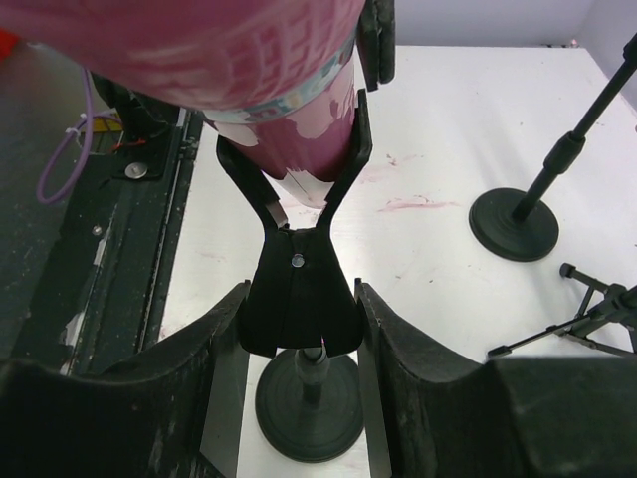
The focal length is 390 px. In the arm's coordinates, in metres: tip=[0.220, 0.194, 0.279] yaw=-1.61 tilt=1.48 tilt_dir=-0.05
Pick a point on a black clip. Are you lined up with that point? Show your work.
Black clip: at (297, 284)
Spot straight below the gripper: (305, 292)
Offset right in the image ≈ -0.003 m
Offset up in the image ≈ -0.007 m (measured in the arm's xy plane; from this camera angle, the point appears above the landing spot)
Image right, in the arm's axes = (cos(yaw), sin(yaw)) = (cos(-1.61), sin(-1.61)) = (-0.039, -0.999)
Image up, in the arm's axes = (-sin(yaw), cos(yaw)) = (0.999, -0.039)
Move = offset right × image right + offset up × image up = -0.003 × (-0.039, -0.999) + (-0.007) × (0.999, -0.039) = (-0.007, 0.003) m
Goal = tip + move = (0.220, 0.194) + (-0.007, 0.003) = (0.213, 0.197) m
Length of the move = √((-0.007)² + 0.003²) = 0.008 m
Lined up (within 0.02 m)? 0.008 < 0.02, so yes
